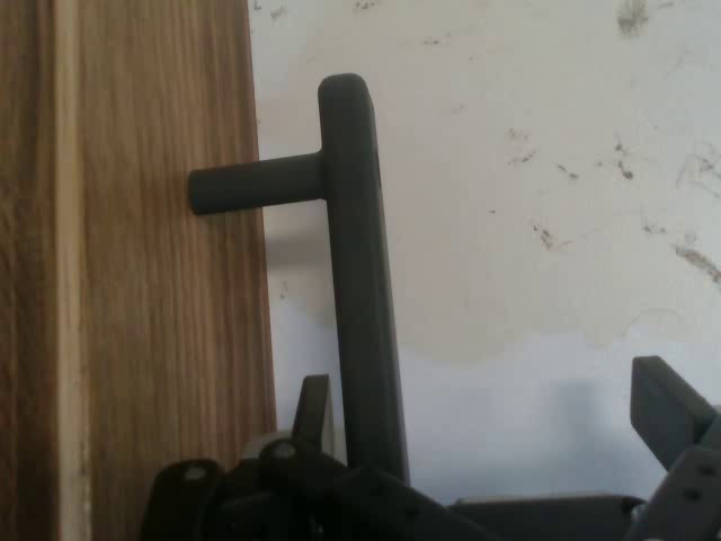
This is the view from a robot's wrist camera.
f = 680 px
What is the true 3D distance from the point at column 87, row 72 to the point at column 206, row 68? 7.5 centimeters or so.
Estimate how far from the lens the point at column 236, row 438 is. It's roughly 21.4 centimeters from the lens.
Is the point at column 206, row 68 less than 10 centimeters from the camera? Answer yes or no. no
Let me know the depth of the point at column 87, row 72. About 16.1 centimeters.
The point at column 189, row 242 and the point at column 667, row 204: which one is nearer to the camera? Looks like the point at column 189, row 242.
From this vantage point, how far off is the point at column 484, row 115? 25.4 centimeters or so.
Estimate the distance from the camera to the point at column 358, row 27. Roughly 27.1 centimeters from the viewpoint.
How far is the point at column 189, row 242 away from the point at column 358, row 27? Estimated: 12.3 centimeters.
